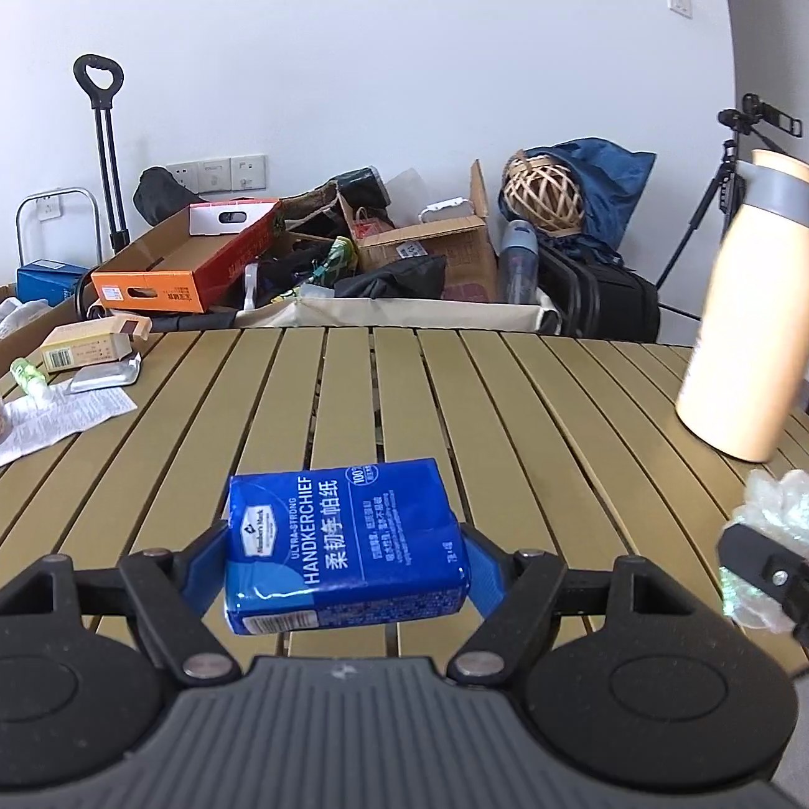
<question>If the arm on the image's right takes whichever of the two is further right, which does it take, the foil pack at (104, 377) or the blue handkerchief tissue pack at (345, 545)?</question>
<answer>The blue handkerchief tissue pack.</answer>
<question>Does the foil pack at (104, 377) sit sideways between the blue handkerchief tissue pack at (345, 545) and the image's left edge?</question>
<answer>Yes.</answer>
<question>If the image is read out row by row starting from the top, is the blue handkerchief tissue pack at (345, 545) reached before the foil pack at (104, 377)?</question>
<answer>No.</answer>
